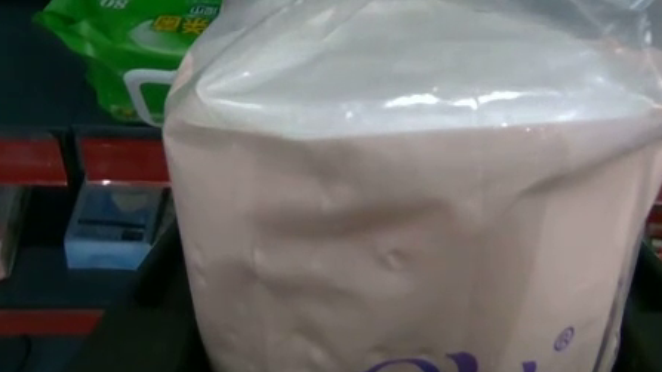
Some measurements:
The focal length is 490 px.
As for pixel 49,242 and pixel 131,64, the farther away is pixel 49,242.
Pixel 39,294 sits 28 inches from the camera.
Looking at pixel 125,57 and pixel 46,107, the one further back is pixel 46,107.
distance from pixel 46,107 to pixel 59,177 is roughly 2 inches
